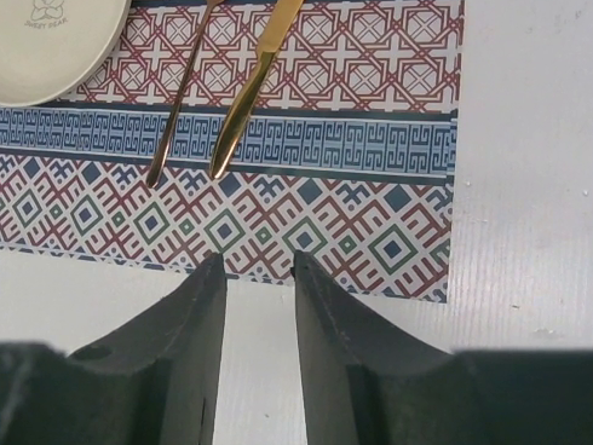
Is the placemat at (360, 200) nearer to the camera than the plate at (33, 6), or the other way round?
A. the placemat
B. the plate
A
